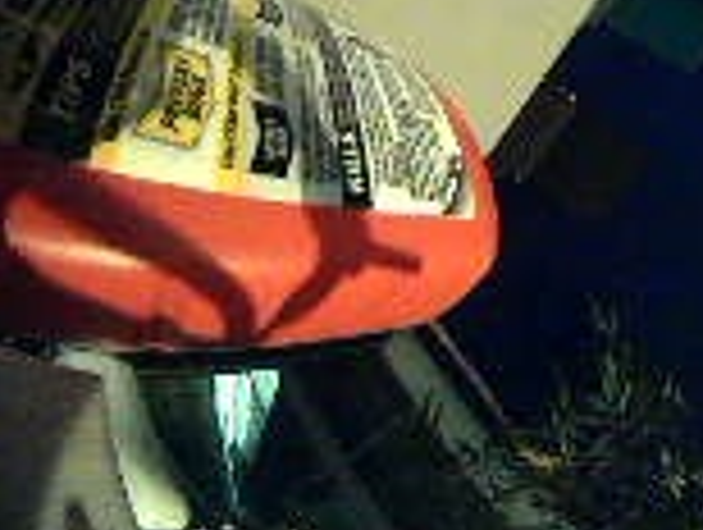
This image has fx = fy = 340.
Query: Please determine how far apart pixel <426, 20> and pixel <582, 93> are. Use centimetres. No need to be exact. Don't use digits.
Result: One hundred forty-three centimetres
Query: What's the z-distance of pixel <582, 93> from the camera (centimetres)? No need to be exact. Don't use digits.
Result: One hundred nineteen centimetres
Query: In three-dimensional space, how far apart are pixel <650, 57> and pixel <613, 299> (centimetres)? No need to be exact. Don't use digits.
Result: One hundred fourteen centimetres
